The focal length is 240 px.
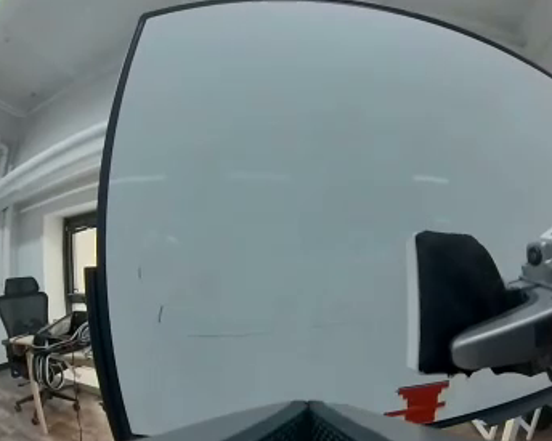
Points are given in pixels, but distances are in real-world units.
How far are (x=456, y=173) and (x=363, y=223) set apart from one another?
0.22m

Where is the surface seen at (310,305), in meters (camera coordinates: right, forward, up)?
(0.052, 0.347, -0.128)

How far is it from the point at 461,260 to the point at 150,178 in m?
0.44

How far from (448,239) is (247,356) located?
31.7 centimetres

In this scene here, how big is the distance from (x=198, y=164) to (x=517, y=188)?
2.043ft

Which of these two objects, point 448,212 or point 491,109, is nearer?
point 448,212

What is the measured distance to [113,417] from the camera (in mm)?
305

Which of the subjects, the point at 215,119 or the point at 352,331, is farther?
the point at 215,119

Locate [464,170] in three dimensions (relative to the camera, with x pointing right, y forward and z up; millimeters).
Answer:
(346, 390, 112)

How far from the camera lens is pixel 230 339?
1.116ft

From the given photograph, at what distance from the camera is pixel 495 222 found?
0.37 m

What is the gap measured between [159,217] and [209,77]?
272 millimetres

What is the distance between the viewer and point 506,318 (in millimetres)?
115

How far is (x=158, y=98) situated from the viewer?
17.22 inches

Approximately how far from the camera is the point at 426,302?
0.15 m

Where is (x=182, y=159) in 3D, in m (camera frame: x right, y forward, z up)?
(-0.155, 0.406, 0.105)

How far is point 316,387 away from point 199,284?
25.0cm

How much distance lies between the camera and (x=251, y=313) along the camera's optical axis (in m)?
0.35

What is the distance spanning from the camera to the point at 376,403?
0.999 feet

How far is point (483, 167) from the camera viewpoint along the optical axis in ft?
1.28

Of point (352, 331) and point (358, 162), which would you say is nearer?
point (352, 331)
